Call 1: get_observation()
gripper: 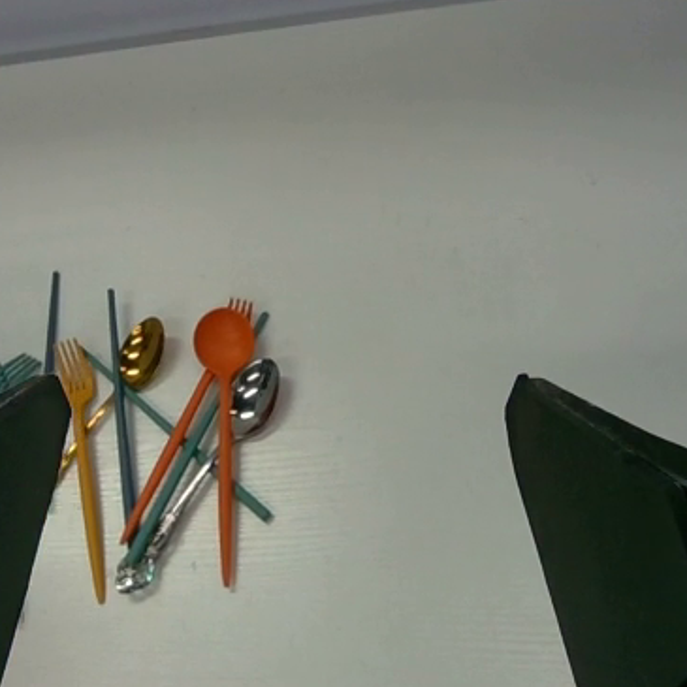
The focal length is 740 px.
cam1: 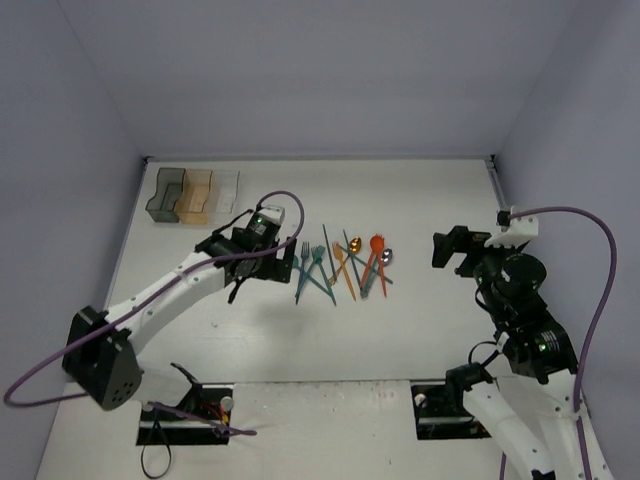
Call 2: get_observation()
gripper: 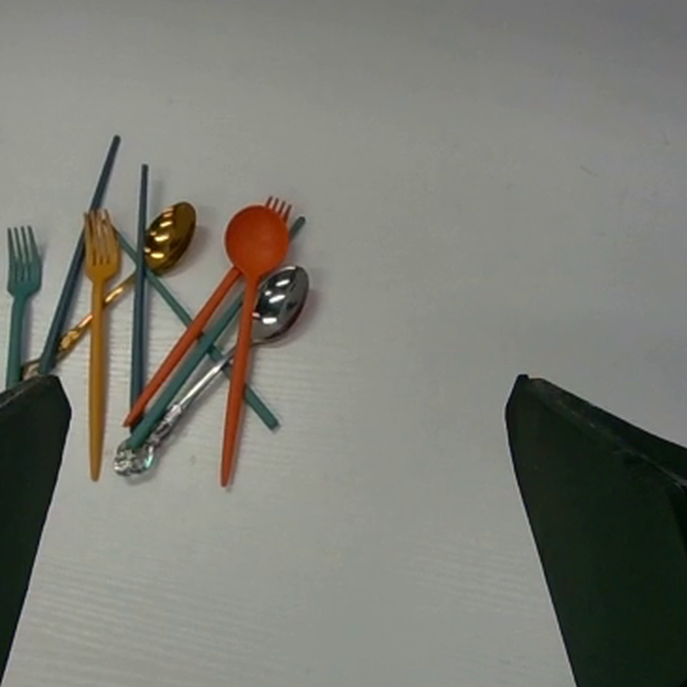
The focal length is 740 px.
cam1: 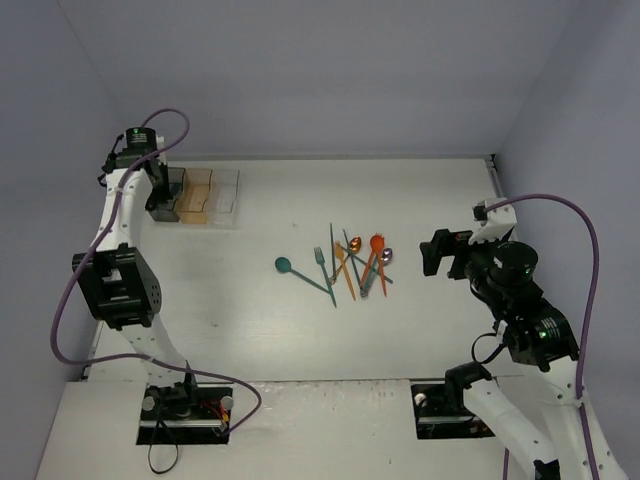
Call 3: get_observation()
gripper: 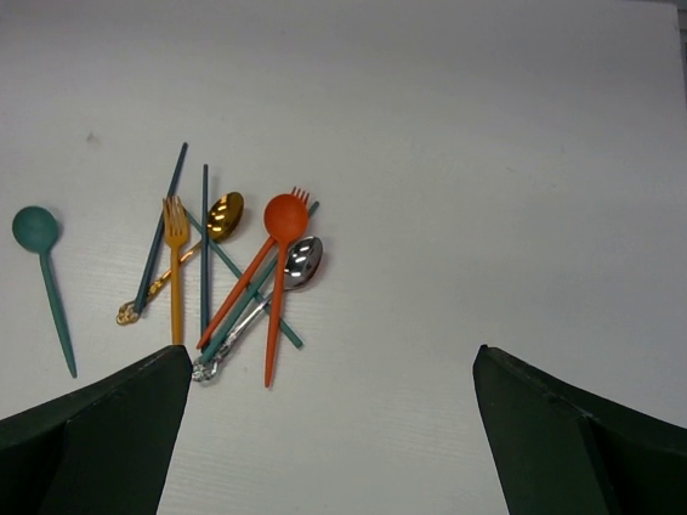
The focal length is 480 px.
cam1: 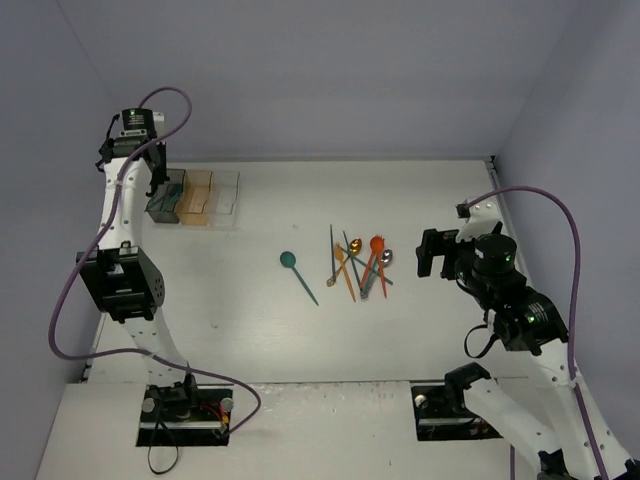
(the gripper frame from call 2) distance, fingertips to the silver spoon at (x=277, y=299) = 30 cm.
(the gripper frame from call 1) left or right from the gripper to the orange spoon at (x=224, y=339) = Left.
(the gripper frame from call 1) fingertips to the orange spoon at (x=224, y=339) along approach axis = 22 cm.
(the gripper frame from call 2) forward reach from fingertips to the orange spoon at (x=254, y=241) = 25 cm.
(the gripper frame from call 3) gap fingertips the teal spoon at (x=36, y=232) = 43 cm.
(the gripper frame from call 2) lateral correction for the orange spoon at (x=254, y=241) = Left.
